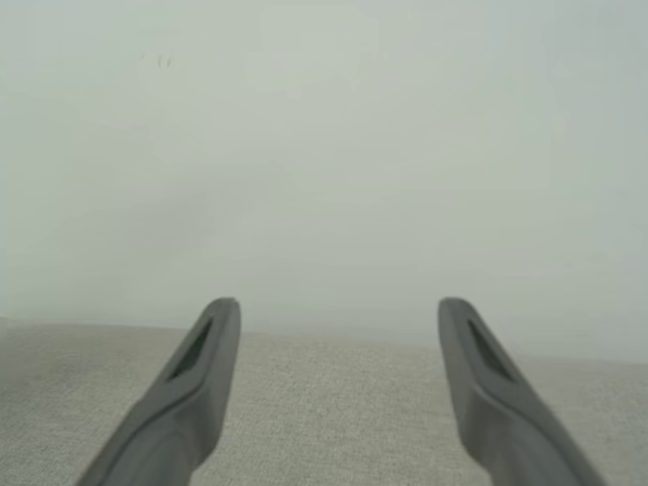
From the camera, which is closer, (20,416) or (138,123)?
(20,416)

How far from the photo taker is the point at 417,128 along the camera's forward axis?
53.6 cm

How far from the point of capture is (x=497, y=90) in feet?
1.657

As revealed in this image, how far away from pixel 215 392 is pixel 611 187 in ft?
1.717

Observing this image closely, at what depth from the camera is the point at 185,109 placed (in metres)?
0.603

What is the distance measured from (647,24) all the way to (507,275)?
0.271 meters

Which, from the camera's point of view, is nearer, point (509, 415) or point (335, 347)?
point (509, 415)

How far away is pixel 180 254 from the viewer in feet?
2.174

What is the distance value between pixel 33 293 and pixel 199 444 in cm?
80.2

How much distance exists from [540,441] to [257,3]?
563 mm

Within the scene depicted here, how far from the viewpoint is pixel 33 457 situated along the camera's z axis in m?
0.298

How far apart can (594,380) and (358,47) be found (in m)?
0.386

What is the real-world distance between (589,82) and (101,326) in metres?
0.547

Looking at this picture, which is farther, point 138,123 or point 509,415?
point 138,123

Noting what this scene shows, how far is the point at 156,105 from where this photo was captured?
612 millimetres

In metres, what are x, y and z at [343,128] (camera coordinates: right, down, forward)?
(0.021, -0.125, 0.557)

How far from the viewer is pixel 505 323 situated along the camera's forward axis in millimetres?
568

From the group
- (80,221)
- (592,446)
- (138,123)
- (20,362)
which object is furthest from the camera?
(80,221)

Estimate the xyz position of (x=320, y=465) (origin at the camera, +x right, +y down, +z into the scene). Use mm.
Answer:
(-2, 129, 279)

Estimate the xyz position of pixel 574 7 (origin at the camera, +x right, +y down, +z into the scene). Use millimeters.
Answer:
(232, -218, 469)

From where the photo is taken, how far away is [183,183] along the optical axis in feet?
2.072

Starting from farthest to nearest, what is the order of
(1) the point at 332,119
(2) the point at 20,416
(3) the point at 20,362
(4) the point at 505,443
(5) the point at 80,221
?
(5) the point at 80,221
(1) the point at 332,119
(3) the point at 20,362
(2) the point at 20,416
(4) the point at 505,443

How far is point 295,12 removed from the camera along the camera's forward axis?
538 mm
